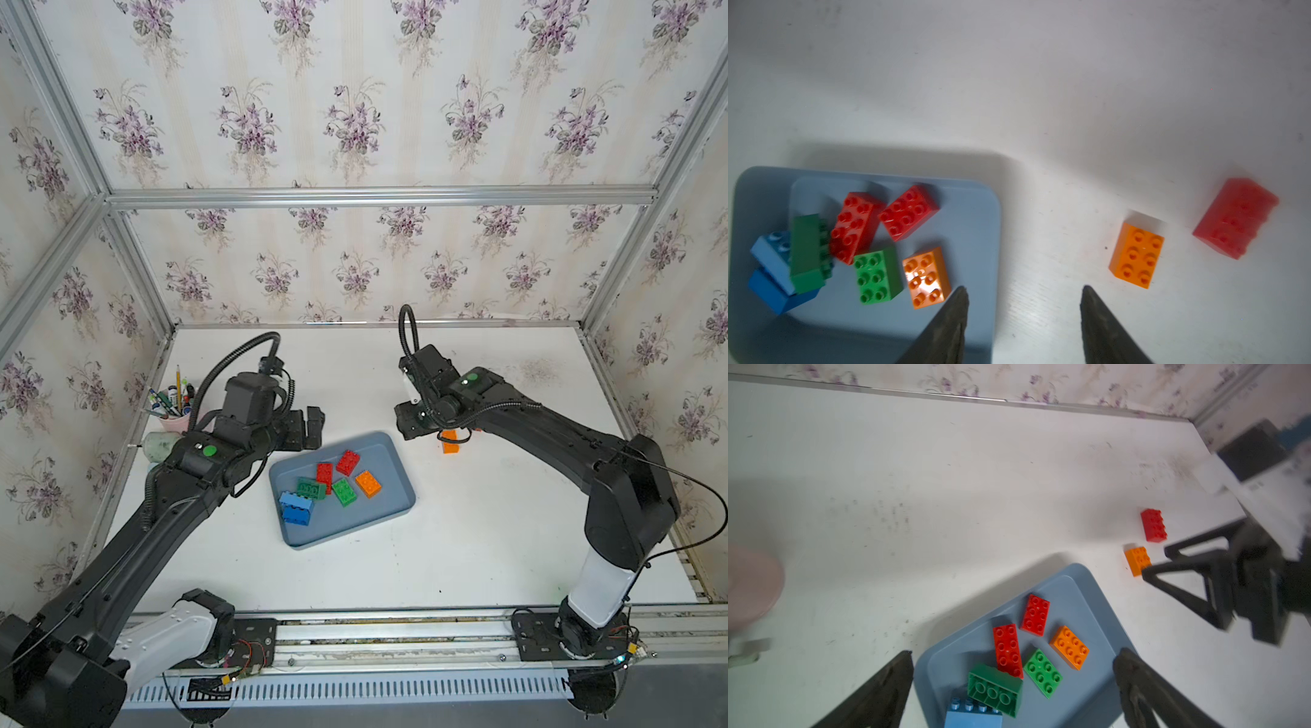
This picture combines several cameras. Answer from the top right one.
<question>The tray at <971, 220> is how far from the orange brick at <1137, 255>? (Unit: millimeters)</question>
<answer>165mm</answer>
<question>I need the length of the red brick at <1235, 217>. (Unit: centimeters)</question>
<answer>6.7cm</answer>
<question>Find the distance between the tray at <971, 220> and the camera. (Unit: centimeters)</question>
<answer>22.1cm</answer>
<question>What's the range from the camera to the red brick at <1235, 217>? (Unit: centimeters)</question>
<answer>18.3cm</answer>
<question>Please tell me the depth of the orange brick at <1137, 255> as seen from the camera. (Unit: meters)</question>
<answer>0.187m</answer>
